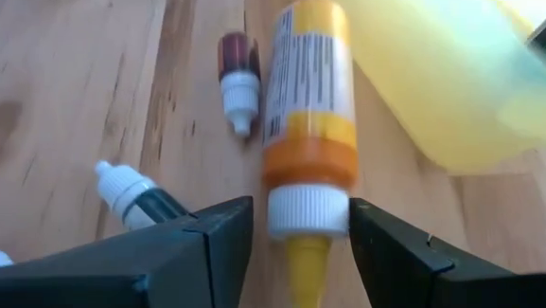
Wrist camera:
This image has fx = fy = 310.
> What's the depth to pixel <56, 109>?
about 14.1 centimetres
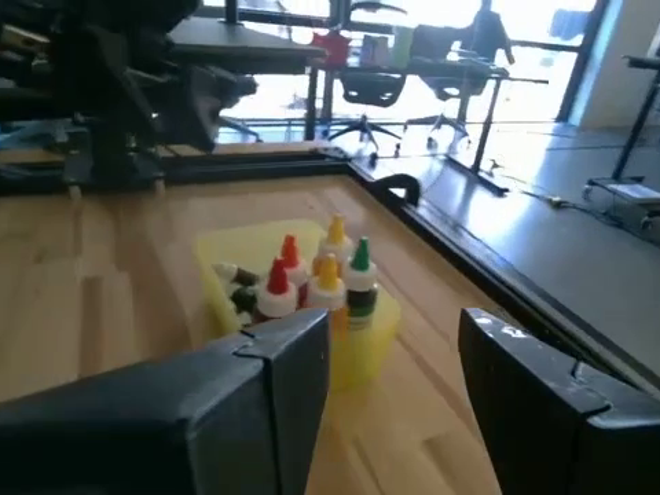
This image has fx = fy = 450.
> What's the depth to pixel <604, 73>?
about 423.4 centimetres
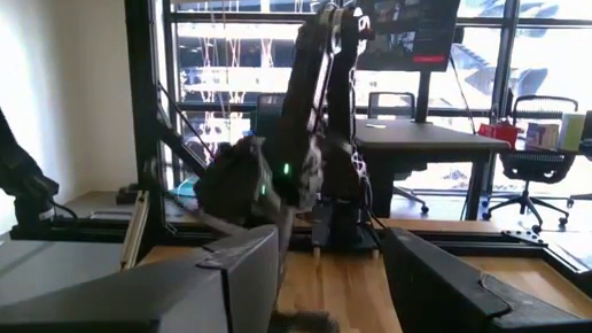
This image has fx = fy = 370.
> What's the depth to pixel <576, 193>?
about 318.9 centimetres
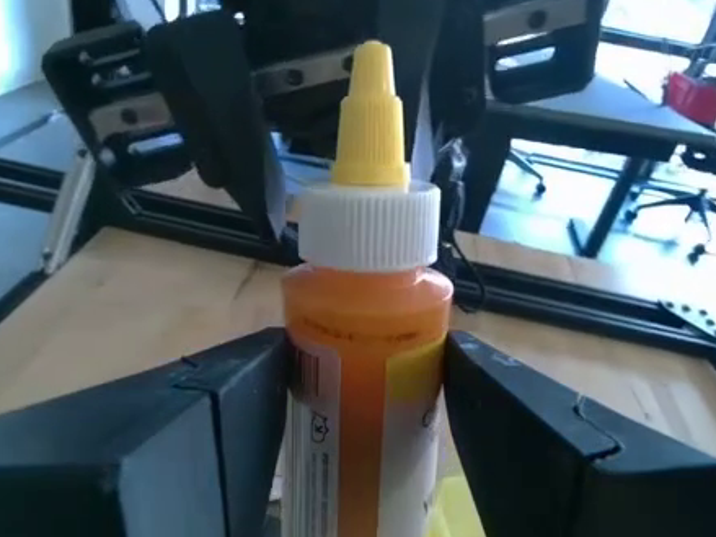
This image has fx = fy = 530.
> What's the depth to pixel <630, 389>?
about 55.7 centimetres
